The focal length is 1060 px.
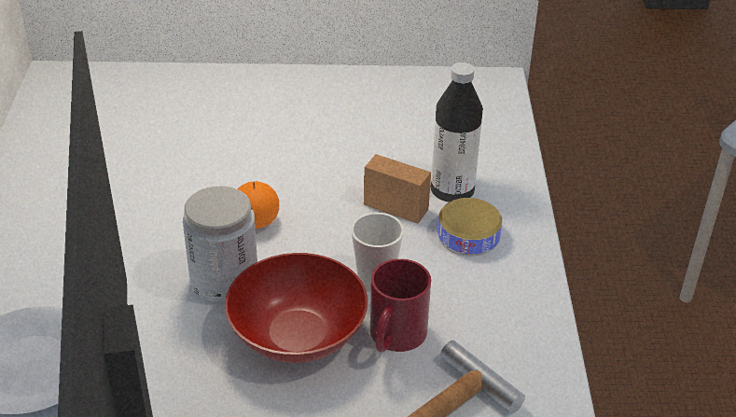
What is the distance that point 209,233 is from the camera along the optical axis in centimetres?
126.0

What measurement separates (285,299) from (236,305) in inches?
2.85

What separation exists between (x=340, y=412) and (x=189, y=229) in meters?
0.284

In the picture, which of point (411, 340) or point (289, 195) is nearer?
point (411, 340)

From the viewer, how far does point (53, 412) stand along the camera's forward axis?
1.200 m

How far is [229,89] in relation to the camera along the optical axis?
1.704 m

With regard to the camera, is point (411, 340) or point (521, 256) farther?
point (521, 256)

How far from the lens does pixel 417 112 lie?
1.663m

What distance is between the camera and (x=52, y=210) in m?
1.468

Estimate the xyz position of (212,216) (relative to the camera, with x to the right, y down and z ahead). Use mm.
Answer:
(-186, 10, 1268)

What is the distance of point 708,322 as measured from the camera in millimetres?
2410

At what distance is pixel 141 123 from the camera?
1628 millimetres

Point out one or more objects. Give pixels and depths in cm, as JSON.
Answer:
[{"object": "mug", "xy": [399, 314], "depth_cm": 123.8}, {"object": "hammer", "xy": [464, 389], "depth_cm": 120.5}, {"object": "box", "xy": [396, 187], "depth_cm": 143.8}, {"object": "bowl", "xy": [296, 306], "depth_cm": 132.7}]

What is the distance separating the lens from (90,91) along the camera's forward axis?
104.0 cm

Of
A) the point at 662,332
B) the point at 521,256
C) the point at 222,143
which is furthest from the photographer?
the point at 662,332

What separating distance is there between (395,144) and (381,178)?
0.169 m

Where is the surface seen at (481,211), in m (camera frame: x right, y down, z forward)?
(0.153, 0.004, 1.427)

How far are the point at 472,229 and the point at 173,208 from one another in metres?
0.415
